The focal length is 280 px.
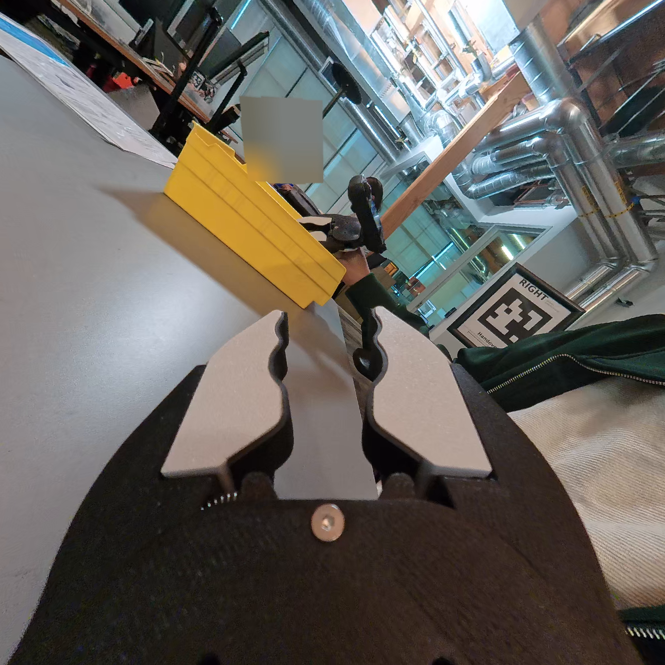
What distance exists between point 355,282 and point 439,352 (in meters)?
0.42

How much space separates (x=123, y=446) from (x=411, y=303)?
430.7 centimetres

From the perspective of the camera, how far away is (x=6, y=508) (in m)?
0.09

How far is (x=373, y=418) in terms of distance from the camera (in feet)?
0.24

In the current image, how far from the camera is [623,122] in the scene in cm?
221.7

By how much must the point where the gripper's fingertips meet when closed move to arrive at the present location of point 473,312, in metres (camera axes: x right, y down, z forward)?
(0.489, -0.061, 0.821)

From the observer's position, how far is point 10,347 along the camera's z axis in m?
0.12

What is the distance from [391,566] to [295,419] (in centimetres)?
20.0

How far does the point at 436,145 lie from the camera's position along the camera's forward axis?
148.47 inches

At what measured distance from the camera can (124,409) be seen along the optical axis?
0.14 m

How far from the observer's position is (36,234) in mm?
177

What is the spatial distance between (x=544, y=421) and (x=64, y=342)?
41.6cm

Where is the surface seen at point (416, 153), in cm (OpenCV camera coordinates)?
(122.9, -260.2, 406.5)

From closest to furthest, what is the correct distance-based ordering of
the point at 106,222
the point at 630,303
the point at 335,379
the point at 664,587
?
the point at 664,587, the point at 106,222, the point at 335,379, the point at 630,303

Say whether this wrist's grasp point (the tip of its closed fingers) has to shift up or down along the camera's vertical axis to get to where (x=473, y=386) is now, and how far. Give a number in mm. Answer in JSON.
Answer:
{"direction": "down", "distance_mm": 25}

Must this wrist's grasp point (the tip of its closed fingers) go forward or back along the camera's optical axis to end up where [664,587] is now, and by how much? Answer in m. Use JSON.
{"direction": "forward", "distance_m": 0.029}

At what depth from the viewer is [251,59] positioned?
1.31 metres

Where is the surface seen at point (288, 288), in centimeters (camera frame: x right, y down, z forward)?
(-7.3, -7.3, 46.5)

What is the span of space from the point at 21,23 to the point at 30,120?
287.9 centimetres

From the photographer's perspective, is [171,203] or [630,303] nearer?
[171,203]

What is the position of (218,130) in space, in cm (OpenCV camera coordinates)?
(-129.9, -230.0, 317.5)

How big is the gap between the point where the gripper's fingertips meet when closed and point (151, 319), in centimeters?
13.8

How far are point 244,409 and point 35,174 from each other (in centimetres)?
29.4

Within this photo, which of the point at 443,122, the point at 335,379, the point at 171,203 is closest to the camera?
the point at 335,379

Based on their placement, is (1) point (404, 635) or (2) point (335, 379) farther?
(2) point (335, 379)

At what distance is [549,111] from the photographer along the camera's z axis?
199.6 centimetres

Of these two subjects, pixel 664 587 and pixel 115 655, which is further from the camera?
pixel 664 587
